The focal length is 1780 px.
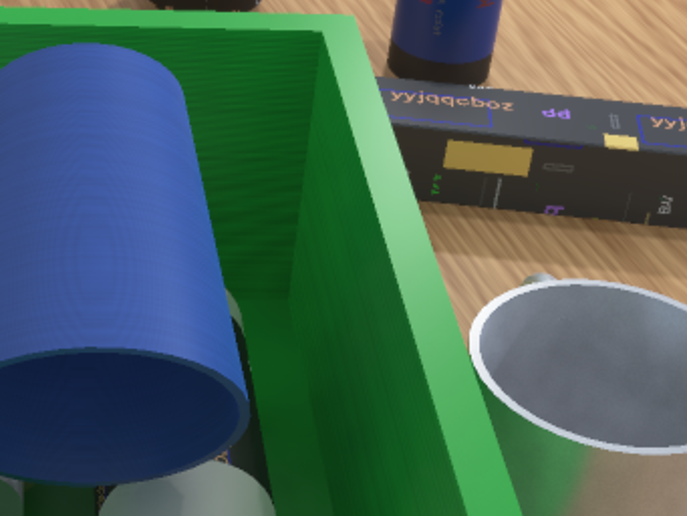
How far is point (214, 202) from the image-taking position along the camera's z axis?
2.209 feet

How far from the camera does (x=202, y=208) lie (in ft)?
1.673

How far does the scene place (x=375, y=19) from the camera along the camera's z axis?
0.928 metres

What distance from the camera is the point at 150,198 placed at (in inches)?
19.23

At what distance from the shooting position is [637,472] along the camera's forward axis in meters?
0.515

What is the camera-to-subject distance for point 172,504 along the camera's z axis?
0.515 m

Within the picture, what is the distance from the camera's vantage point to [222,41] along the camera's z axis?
0.636m

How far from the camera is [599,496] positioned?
1.706 ft

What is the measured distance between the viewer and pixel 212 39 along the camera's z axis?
0.635m
